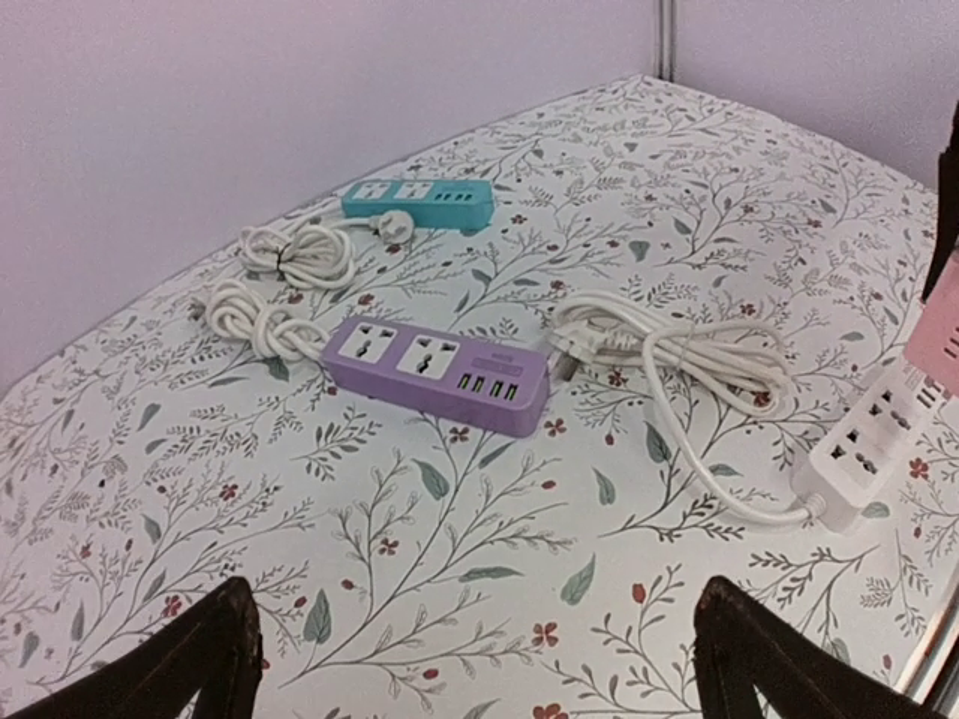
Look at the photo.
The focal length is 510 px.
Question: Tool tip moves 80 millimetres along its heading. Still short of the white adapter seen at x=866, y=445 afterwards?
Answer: Yes.

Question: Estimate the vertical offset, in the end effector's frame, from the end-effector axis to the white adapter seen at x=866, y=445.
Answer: 6.5 centimetres down.

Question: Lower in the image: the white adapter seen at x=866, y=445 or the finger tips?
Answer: The finger tips.

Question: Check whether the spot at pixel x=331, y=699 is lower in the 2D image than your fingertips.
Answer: Yes.

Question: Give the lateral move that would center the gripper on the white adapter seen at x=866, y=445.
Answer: 23.4 centimetres right.

